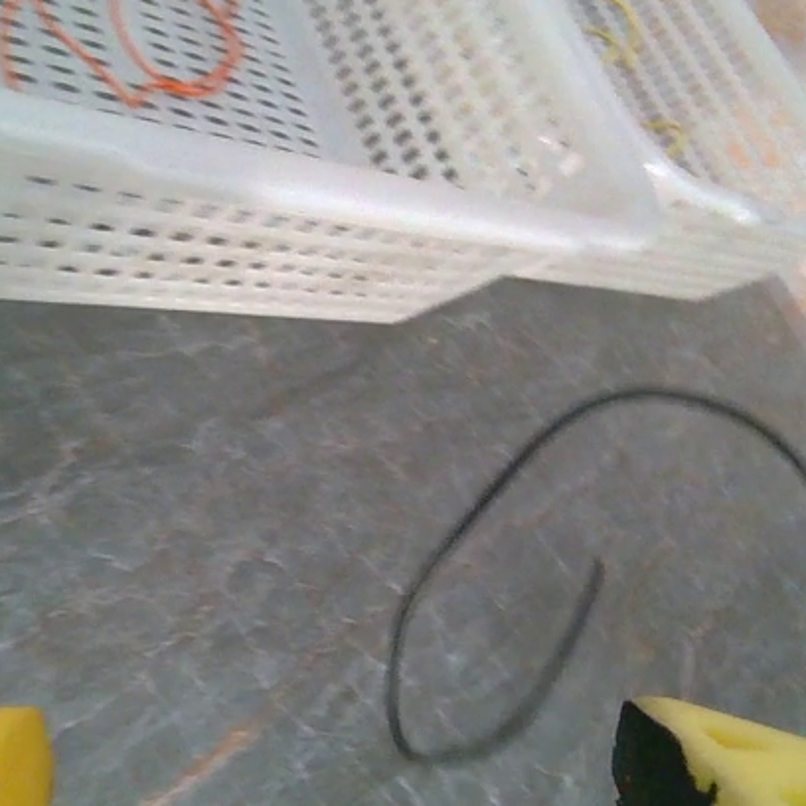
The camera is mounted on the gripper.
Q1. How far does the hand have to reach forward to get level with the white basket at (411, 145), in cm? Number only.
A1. 29

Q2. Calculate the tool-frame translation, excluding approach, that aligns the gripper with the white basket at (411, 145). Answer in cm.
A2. 3 right, then 5 up

